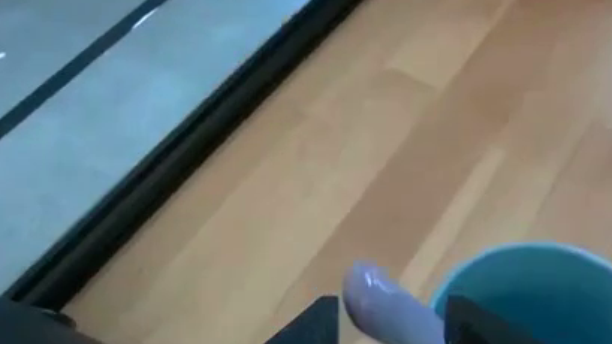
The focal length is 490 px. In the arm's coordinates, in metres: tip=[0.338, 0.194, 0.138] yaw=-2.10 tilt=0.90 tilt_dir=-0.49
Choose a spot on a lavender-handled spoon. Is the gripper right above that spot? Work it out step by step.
Lavender-handled spoon: pixel (377, 302)
Going straight down, the gripper lands at: (390, 316)
Offset right in the picture ~ -0.003 m
Offset up in the picture ~ 0.003 m
Picture right, in the arm's axes = (cos(yaw), sin(yaw)) = (cos(-2.10), sin(-2.10)) = (-0.505, -0.863)
Picture up, in the arm's axes = (-sin(yaw), cos(yaw)) = (0.863, -0.505)
Move = offset right * picture right + offset up * picture up = -0.003 * (-0.505, -0.863) + 0.003 * (0.863, -0.505) = (0.004, 0.001) m
Target = tip + move = (0.338, 0.194) + (0.004, 0.001) = (0.342, 0.195) m
Distance to move = sqrt(0.004**2 + 0.001**2) = 0.004 m
Lined up (within 0.02 m)? 0.004 < 0.02, so yes
